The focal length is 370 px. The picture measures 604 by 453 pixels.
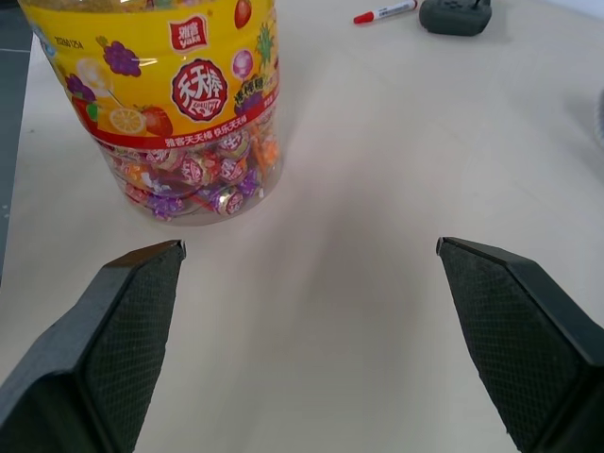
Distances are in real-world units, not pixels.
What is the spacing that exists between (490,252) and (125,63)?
0.17m

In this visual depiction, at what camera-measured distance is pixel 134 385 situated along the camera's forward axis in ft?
0.23

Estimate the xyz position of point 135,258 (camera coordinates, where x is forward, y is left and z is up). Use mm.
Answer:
(81, 34, -7)

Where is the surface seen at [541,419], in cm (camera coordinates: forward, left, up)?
(6.3, -4.2, -3.3)

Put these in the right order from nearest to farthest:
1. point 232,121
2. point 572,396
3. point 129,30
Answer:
point 572,396
point 129,30
point 232,121

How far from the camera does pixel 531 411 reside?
6.5cm

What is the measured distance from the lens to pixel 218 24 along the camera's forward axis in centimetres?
16.9

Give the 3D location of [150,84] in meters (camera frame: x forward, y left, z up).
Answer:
(0.175, 0.068, 0.067)

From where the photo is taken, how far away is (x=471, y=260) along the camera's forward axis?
8.7cm

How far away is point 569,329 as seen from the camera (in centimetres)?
6.0

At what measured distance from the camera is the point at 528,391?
0.216 feet

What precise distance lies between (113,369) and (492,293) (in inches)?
2.90

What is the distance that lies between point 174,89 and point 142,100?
0.053 feet

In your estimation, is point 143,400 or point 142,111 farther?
point 142,111

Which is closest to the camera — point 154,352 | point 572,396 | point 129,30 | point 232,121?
point 572,396

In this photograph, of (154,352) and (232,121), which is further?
(232,121)

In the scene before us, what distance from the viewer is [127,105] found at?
7.17 inches

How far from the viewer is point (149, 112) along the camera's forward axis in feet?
0.61

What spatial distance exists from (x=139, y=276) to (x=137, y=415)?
0.086 feet

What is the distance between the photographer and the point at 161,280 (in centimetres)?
8.5

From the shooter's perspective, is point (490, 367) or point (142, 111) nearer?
point (490, 367)

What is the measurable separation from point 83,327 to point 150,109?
0.490 ft

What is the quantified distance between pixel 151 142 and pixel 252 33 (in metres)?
0.08
